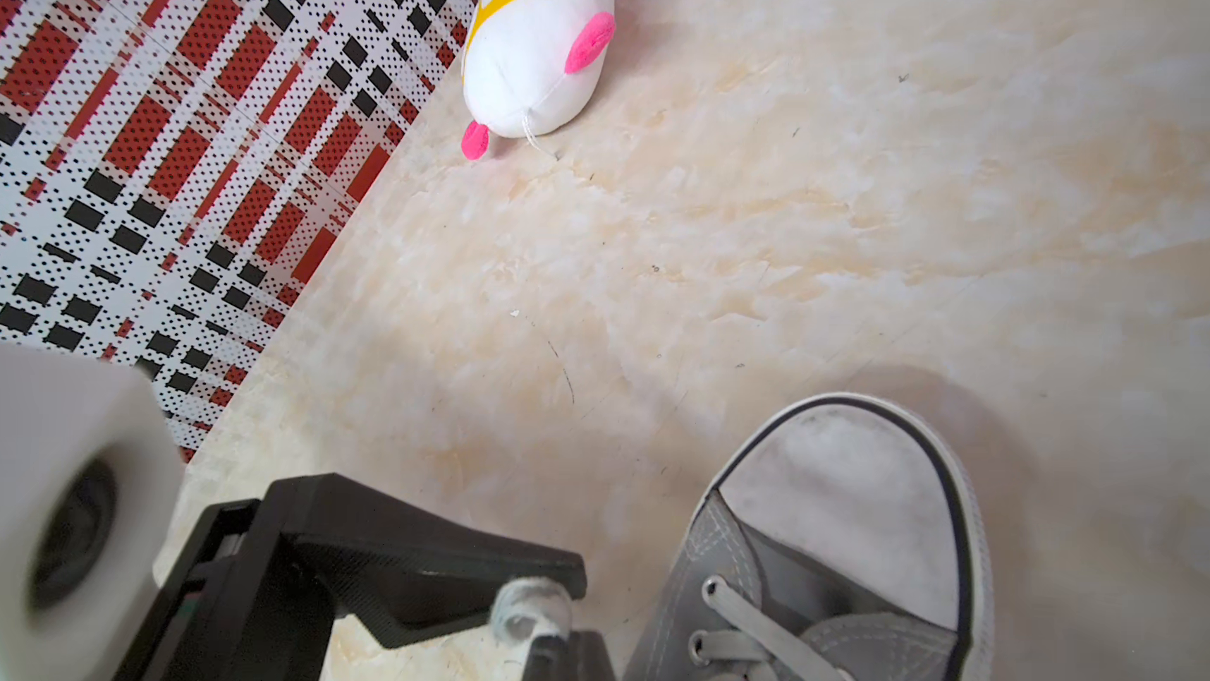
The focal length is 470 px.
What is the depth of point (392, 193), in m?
0.487
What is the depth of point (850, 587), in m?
0.133
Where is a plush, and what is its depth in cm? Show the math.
Position in the image: (541, 30)
Endpoints: (462, 72), (599, 72)
Size in the image = 599 - 462 = 137 px
Physical size ~ 9.6 cm
Depth = focal length * physical size / size in the image = 470 * 9.6 / 137 = 32.9 cm
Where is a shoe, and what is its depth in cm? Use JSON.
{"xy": [809, 671], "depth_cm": 12.9}
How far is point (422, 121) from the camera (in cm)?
51.1
